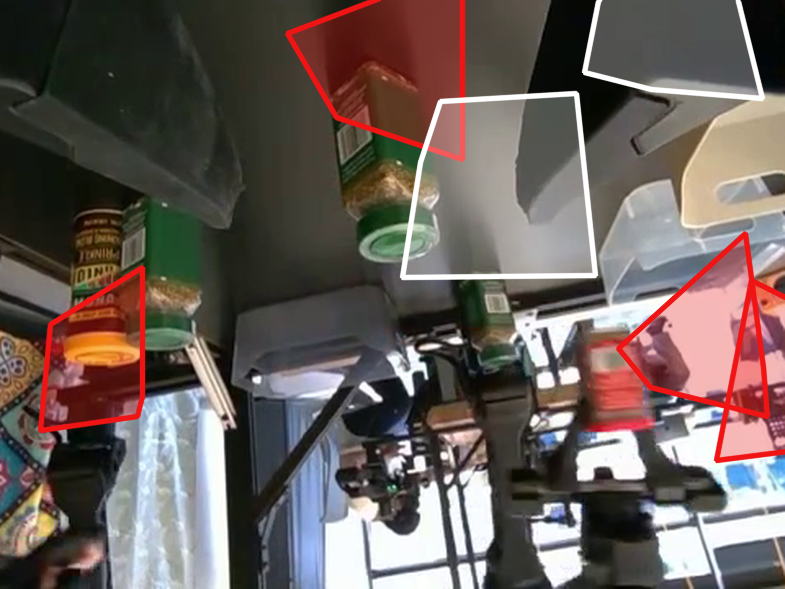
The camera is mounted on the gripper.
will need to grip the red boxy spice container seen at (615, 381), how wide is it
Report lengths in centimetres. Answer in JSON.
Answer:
{"answer_cm": 4.9}
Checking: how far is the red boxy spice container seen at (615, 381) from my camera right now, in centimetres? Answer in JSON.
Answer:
{"answer_cm": 41.7}
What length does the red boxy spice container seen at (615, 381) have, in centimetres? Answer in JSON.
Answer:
{"answer_cm": 8.0}
